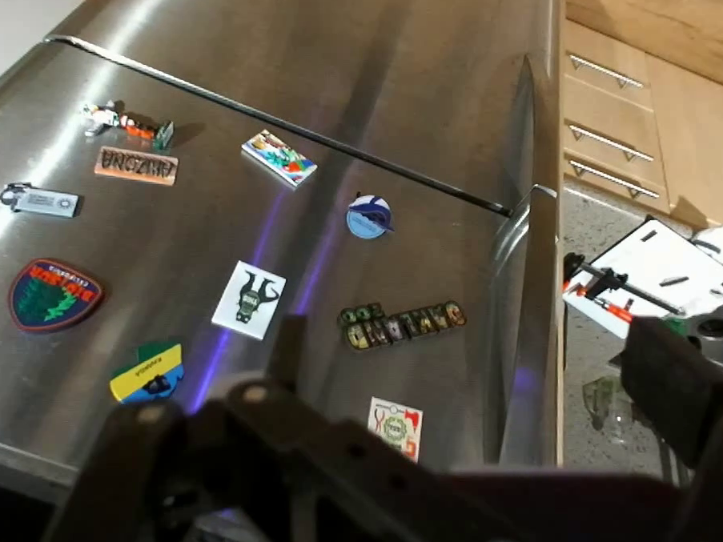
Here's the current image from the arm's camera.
[request] how far is the point at (x=172, y=311) from the point at (x=580, y=361) in real life
Tell me briefly.
[reply] Roughly 1.244 m in a straight line.
[request] Depth of the point at (x=698, y=258) from the viewer? Tell me briefly.
[reply] Maybe 1.150 m.
[request] What's the straight distance from the point at (x=519, y=269) over to the point at (x=179, y=98)? Tell me briefly.
[reply] Approximately 0.465 m.
[request] I need the actual distance from the point at (x=581, y=476) to the point at (x=384, y=327), not the on-screen one. Tell me briefly.
[reply] Close to 0.529 m.
